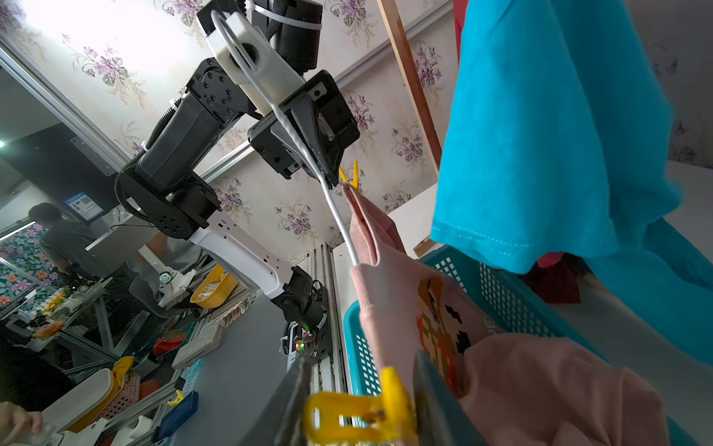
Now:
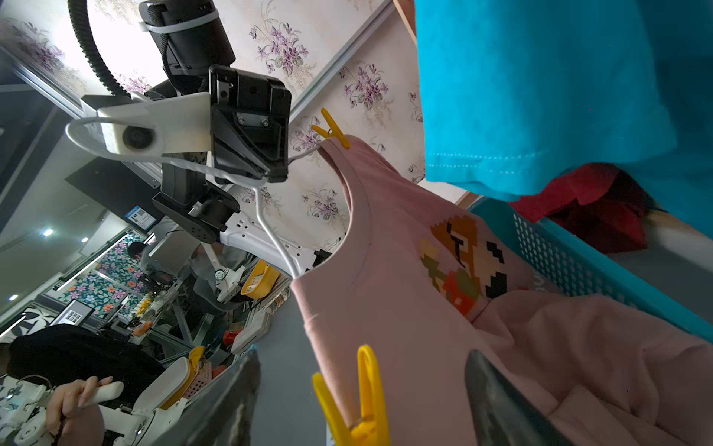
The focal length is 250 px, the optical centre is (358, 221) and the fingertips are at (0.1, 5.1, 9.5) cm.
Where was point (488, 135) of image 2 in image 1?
[494, 223]
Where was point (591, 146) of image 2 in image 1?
[563, 241]
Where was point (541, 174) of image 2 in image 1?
[529, 260]
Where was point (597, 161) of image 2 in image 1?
[566, 252]
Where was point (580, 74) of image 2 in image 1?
[563, 193]
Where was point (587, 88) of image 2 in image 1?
[566, 203]
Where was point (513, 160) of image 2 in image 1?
[511, 246]
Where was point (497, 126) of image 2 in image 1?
[502, 219]
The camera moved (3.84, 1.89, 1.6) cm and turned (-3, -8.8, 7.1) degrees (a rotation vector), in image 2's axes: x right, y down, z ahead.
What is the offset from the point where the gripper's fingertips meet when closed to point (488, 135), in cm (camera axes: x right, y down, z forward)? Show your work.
Same point in image 1: (494, 223)
Lens distortion: small
Corrected for the turn = (494, 223) rotated by (3, 8.8, -7.1) degrees = (547, 188)
Shift in x = 547 - 488 = 59 px
Pixels from centre = 547 - 358 = 189 px
Depth = (focal length * move right - pixels from centre * move ahead) / shift = (250 * 3.84 - 189 * 1.6) / 59 = (960 - 302.4) / 59 = 657.6 / 59 = 11.1 cm
Right of the camera: about 5.7 cm
Down from the camera: about -3.6 cm
Offset = (right, down, depth) - fingertips = (5.7, -3.6, 11.1) - (0.1, 5.1, 9.5) = (5.6, -8.7, 1.6) cm
Between the fingers? no
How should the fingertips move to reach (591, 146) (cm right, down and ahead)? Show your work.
Same point in image 1: (563, 241)
Lens distortion: small, but non-square pixels can throw off triangulation
Depth by eye: about 11.2 cm
Right of the camera: about 10.4 cm
Down from the camera: about -3.1 cm
Offset = (right, down, depth) - fingertips = (10.4, -3.1, 11.2) - (0.1, 5.1, 9.5) = (10.3, -8.2, 1.7) cm
Between the fingers? no
